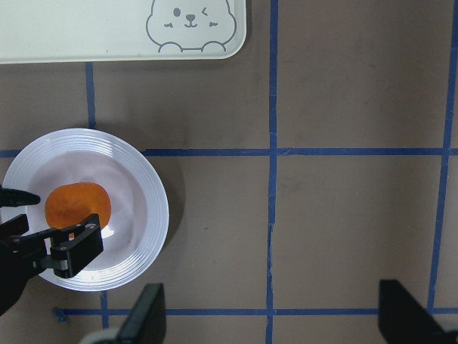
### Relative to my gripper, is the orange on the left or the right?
left

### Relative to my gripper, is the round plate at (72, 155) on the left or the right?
left

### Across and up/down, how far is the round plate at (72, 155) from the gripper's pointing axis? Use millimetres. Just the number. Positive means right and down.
[-238, -40]

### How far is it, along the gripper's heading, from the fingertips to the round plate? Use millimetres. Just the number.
306

